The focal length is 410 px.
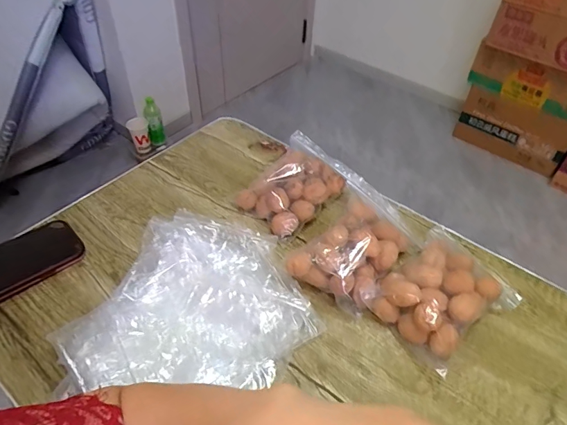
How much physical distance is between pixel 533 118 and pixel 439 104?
44.7cm

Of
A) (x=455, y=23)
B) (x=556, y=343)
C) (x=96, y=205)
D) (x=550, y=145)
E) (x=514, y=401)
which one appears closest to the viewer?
(x=514, y=401)

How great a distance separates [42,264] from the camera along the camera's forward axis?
537 mm

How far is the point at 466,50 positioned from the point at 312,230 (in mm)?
1670

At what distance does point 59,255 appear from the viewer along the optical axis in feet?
1.79

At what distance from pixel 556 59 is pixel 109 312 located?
1.68 metres

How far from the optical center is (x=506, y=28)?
1.50 metres

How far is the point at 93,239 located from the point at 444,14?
72.34 inches

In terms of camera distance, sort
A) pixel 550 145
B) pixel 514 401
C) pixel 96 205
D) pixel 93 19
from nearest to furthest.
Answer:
1. pixel 514 401
2. pixel 96 205
3. pixel 93 19
4. pixel 550 145

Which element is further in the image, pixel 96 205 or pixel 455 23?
pixel 455 23

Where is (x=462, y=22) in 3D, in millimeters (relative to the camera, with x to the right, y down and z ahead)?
(789, -838, 1814)

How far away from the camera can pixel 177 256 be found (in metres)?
0.54

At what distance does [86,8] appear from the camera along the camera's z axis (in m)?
1.35

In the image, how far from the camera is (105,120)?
1526mm

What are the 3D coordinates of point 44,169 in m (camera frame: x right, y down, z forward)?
(-0.880, -0.160, 1.518)

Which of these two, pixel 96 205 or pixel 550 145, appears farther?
pixel 550 145

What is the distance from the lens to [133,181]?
652mm

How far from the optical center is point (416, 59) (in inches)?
79.08

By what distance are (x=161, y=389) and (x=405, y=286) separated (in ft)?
0.93

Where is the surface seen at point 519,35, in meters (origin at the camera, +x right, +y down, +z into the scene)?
(0.859, -0.644, 1.499)

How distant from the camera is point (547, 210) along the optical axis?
163.2cm

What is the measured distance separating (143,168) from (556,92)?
1557 mm

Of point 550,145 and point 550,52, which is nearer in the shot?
point 550,52
